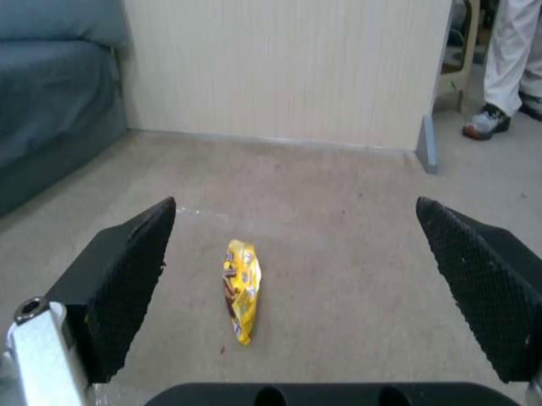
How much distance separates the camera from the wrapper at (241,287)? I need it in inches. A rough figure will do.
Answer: 21 in
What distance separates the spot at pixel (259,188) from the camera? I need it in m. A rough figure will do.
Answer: 0.86 m
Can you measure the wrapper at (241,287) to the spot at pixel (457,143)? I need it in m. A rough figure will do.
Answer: 1.01 m
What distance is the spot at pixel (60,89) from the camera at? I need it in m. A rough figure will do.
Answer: 0.87 m
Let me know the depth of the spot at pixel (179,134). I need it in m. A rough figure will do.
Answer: 1.20 m
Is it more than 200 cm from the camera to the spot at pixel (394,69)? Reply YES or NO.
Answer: NO
